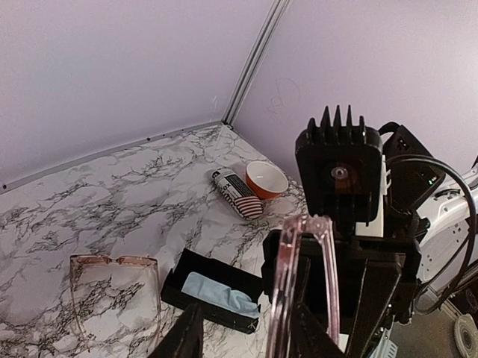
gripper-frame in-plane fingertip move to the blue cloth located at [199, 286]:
Left 8 cm, down 24 cm
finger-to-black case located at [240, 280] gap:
34 cm
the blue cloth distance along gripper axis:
23 cm
